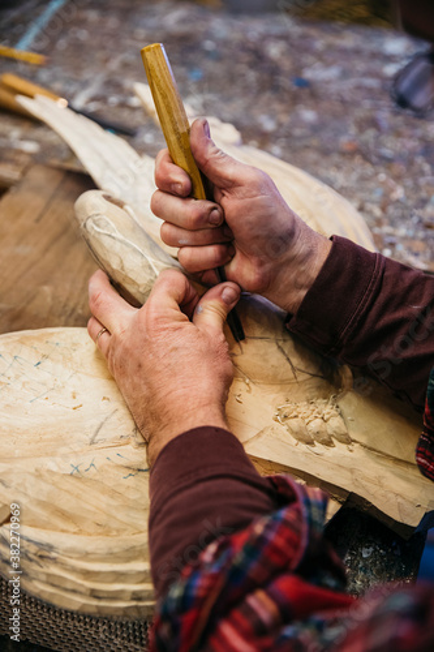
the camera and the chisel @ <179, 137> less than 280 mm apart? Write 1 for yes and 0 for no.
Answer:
0
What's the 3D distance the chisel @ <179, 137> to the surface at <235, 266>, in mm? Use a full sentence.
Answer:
The distance of the chisel @ <179, 137> from the surface at <235, 266> is about 113 mm.
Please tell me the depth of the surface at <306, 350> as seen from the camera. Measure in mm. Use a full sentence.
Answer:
The surface at <306, 350> is at a depth of 616 mm.
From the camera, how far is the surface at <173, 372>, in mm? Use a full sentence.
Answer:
Along the camera's viewing axis, the surface at <173, 372> is 530 mm out.
